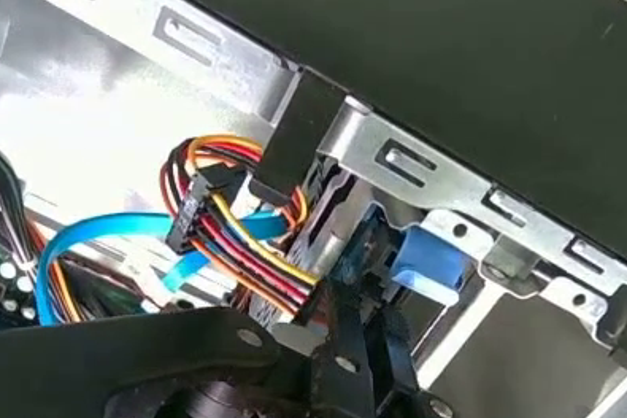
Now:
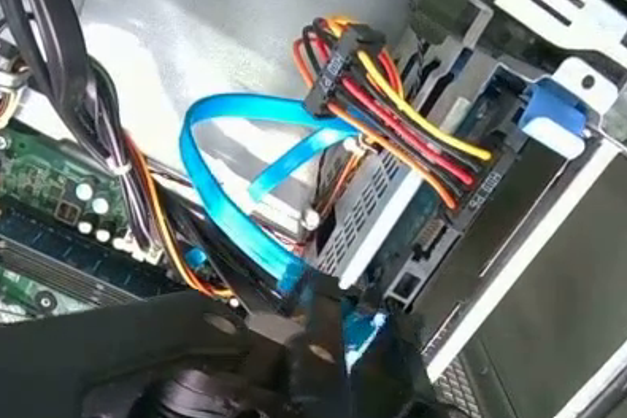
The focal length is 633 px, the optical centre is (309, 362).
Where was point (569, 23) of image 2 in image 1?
[421, 183]
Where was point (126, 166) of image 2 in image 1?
[31, 261]
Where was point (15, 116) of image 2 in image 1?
out of view
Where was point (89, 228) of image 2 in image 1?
[15, 305]
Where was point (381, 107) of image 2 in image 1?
[239, 248]
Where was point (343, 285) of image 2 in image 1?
hidden
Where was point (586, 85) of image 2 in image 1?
[458, 233]
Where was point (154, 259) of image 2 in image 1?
hidden
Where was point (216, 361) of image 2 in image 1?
on the gripper
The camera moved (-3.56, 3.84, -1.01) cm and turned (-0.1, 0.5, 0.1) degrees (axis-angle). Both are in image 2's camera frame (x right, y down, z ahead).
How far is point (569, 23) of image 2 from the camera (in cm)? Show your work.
Same point in image 1: (421, 183)
Lens distortion: small
With the camera's turn undone = (421, 183) rotated by (0.1, -0.5, -0.1) degrees = (415, 182)
Disparity in y = 182 - 23 = 159 px
Pixels from centre = 182 - 362 = -180 px
Depth = (focal length * move down - pixels from centre * move ahead) / disparity = (633 * 3.84 - (-180) * (-1.01)) / 159 = (2430.72 - 181.8) / 159 = 2248.92 / 159 = 14.1 cm
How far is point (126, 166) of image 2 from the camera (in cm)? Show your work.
Same point in image 1: (31, 261)
Lens distortion: small
With the camera's turn undone = (31, 261) rotated by (0.1, -0.5, -0.1) degrees = (24, 260)
Disparity in x = 24 - 126 = -102 px
Pixels from centre = 24 - 309 = -285 px
Depth = (focal length * move right - pixels from centre * move ahead) / disparity = (633 * (-3.56) - (-285) * (-1.01)) / (-102) = (-2253.48 - 287.85) / (-102) = -2541.33 / (-102) = 24.9 cm
